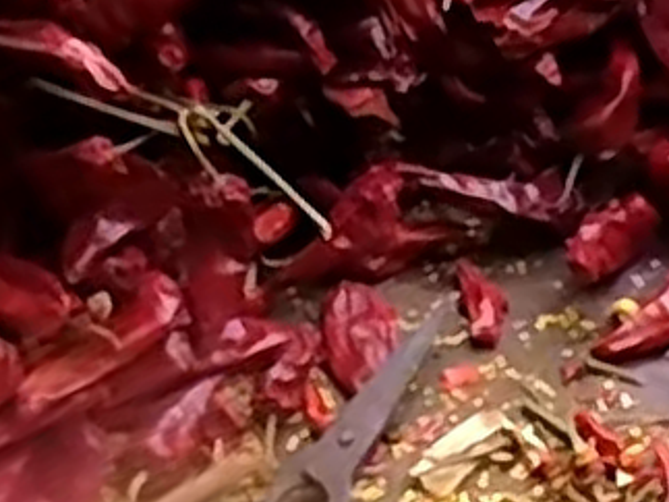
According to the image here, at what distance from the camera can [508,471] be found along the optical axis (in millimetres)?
524

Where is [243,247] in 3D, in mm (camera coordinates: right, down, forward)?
(-37, -2, 561)

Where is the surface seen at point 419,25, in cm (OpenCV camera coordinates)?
(3.9, -10.3, 60.3)

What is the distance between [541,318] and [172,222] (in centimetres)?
16.4

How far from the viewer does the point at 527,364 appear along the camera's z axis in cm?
56.6

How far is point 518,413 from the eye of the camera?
546mm

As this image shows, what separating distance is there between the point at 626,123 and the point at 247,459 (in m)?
0.231

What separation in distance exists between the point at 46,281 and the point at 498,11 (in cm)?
22.7

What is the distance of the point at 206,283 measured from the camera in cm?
56.9

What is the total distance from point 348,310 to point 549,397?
0.327 ft

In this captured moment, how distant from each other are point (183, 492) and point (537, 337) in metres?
0.161

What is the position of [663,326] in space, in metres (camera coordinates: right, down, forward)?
(0.140, 0.033, 0.557)

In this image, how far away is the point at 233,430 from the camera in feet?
1.820

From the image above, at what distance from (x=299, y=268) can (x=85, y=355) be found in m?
0.110

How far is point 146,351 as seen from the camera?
1.826 feet

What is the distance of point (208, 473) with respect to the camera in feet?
1.759

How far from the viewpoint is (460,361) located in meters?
0.573

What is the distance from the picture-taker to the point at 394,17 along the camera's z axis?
604 millimetres
